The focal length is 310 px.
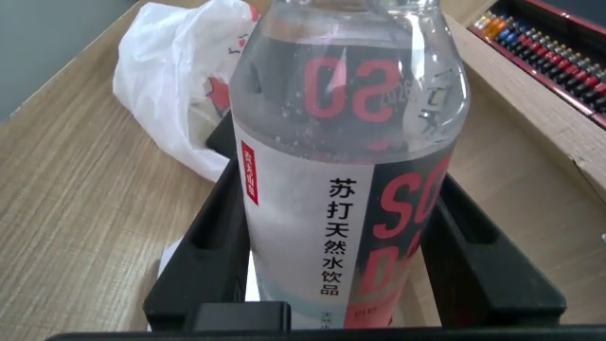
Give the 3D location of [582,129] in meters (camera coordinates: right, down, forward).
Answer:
(0.199, -0.028, 0.222)

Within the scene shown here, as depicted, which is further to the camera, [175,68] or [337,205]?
[175,68]

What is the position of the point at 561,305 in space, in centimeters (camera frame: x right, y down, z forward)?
(5.3, 2.8, 6.4)

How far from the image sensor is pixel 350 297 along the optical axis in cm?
9.3

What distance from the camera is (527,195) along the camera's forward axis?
0.332m

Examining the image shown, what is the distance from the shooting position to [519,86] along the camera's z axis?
27.6cm

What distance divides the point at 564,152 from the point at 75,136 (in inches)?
14.47

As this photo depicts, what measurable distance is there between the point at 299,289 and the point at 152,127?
0.204 m

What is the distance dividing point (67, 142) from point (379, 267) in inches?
9.62

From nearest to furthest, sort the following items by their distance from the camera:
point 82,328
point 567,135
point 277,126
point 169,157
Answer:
1. point 277,126
2. point 82,328
3. point 567,135
4. point 169,157

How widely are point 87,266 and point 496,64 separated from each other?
1.234ft

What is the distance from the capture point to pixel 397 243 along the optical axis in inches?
3.28

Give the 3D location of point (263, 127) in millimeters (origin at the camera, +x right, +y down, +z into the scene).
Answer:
(-9, -9, 69)

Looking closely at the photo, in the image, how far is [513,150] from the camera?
336mm

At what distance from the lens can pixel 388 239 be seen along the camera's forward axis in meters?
0.081

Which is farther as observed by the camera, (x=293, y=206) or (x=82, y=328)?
(x=82, y=328)

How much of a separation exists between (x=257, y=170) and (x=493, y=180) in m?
0.379

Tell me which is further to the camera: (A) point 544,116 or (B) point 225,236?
(A) point 544,116

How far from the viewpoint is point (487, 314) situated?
0.216ft

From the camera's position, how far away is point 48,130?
0.727ft

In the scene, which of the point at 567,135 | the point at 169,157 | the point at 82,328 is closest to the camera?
the point at 82,328

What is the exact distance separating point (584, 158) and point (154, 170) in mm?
329

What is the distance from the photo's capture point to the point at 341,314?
0.097 m
